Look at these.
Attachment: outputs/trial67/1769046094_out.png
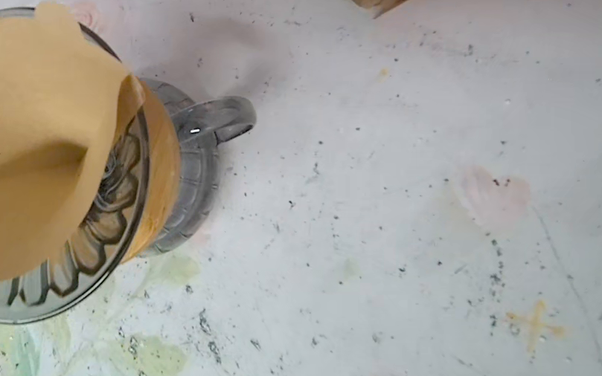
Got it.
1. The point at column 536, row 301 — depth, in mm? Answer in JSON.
{"estimate_mm": 338}
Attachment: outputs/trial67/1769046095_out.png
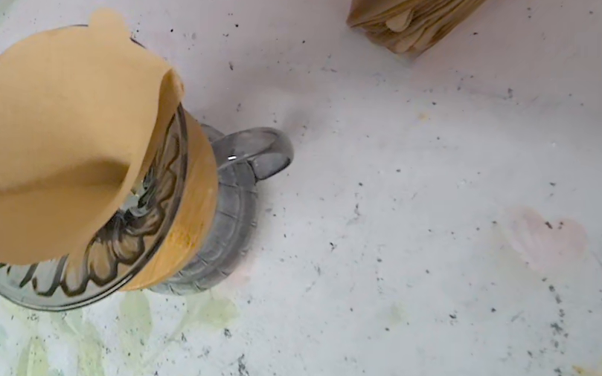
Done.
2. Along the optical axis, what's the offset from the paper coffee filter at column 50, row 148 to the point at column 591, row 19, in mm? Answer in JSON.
{"estimate_mm": 138}
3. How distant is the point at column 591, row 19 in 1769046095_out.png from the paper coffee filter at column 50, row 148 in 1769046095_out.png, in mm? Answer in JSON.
{"estimate_mm": 319}
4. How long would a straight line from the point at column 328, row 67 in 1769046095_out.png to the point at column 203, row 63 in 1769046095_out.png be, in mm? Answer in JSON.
{"estimate_mm": 89}
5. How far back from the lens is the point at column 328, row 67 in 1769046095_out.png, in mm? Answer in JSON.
{"estimate_mm": 363}
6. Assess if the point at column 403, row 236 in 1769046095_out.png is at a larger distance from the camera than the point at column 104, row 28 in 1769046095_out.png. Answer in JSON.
{"estimate": true}
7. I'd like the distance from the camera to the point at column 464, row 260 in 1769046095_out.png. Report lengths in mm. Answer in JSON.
{"estimate_mm": 339}
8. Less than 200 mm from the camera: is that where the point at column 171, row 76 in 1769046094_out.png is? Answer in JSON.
{"estimate": false}
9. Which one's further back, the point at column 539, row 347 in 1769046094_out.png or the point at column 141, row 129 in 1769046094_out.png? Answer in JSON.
{"estimate": "point at column 539, row 347 in 1769046094_out.png"}
